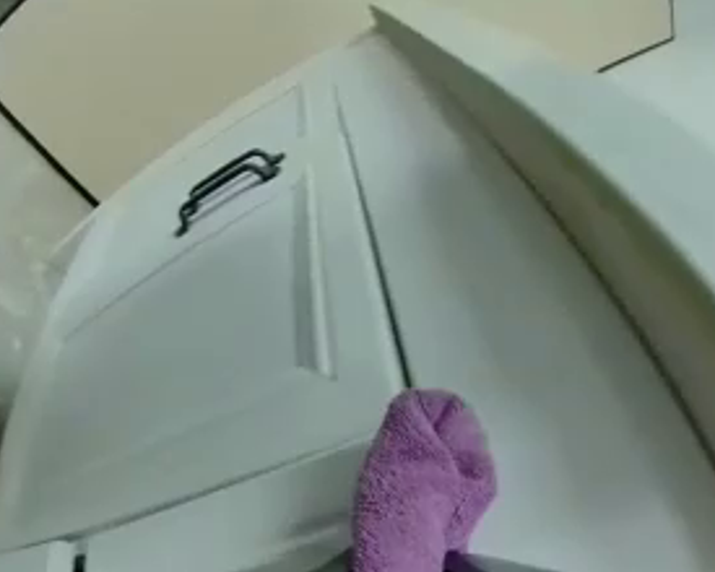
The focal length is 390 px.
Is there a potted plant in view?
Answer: No, there's no potted plant in view.
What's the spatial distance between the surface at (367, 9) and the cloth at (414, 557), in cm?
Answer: 108.2
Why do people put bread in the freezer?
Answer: Freezing slows mould and staling, so the bread keeps longer.
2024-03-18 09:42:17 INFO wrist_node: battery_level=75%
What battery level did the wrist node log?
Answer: 75%
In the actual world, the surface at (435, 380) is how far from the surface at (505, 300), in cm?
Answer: 4.7
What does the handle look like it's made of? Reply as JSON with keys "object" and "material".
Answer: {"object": "handle", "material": "metal"}
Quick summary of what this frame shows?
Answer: A tilted close view of a white panelled cabinet with a dark handle, with a bunched purple cloth at the bottom of the frame.
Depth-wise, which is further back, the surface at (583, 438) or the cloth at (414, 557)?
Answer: surface at (583, 438)
